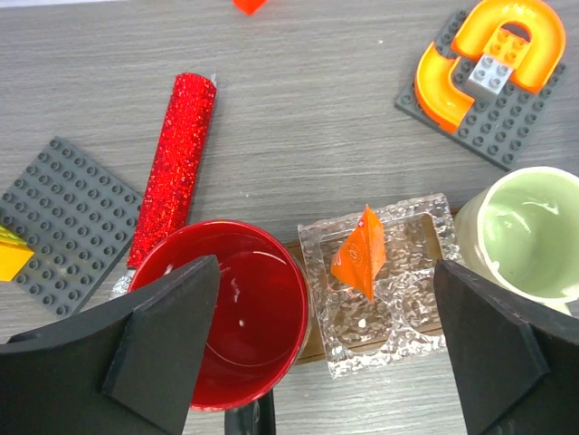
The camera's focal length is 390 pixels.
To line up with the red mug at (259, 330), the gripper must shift left.
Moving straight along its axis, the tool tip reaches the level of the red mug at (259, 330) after 2 inches.
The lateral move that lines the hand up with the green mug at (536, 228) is 7 inches right.
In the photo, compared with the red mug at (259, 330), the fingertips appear higher.
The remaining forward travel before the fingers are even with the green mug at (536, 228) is 5 inches.
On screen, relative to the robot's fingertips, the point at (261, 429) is lower.
